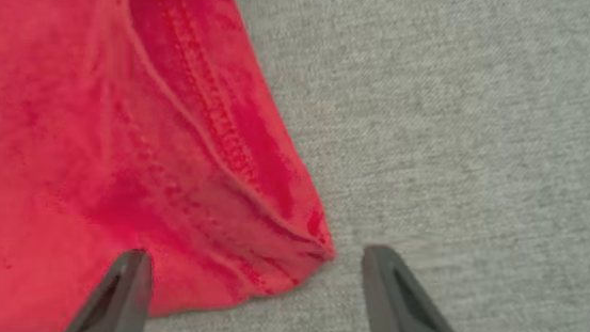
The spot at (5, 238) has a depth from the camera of 11.8 cm.
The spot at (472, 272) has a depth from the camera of 11.6 cm.
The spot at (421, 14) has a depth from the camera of 14.8 cm.
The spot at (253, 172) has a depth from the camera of 12.2 cm.
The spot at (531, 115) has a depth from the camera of 13.1 cm.
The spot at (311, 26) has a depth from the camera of 15.0 cm.
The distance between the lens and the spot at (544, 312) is 11.1 cm.
